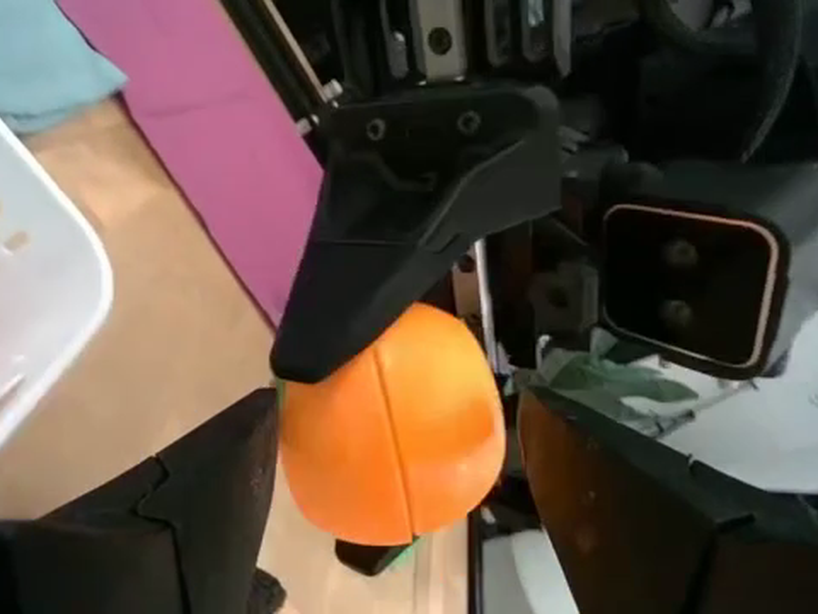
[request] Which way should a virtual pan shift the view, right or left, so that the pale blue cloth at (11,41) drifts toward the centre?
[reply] left
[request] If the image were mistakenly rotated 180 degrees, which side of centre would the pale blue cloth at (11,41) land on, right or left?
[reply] right
